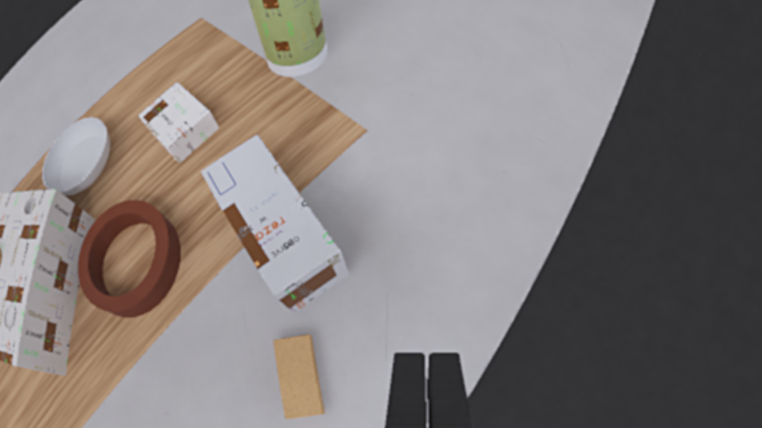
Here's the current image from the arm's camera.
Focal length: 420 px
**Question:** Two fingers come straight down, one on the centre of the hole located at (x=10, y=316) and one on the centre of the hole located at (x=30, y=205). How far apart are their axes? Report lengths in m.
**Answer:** 0.102

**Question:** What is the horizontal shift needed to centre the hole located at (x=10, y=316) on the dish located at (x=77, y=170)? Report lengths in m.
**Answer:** 0.181

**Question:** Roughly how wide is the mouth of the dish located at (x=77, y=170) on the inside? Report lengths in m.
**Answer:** 0.090

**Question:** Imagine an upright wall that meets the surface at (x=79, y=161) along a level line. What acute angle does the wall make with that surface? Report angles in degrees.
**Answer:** 90

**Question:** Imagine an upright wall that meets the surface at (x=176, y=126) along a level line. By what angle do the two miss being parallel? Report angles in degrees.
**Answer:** 90

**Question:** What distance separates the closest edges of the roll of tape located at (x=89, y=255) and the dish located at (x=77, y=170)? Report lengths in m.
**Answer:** 0.052

